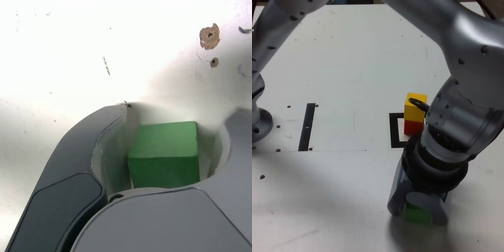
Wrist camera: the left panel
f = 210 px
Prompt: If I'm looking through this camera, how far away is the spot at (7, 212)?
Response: 26.5 centimeters.

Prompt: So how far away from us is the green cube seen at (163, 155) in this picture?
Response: 11.4 centimeters.

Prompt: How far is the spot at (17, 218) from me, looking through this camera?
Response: 26.5 centimeters.

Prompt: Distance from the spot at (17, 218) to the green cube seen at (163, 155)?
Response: 24.7 centimeters.

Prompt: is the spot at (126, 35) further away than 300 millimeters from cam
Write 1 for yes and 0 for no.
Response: 0

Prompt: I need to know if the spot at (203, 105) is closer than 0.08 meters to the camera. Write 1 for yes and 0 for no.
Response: 0

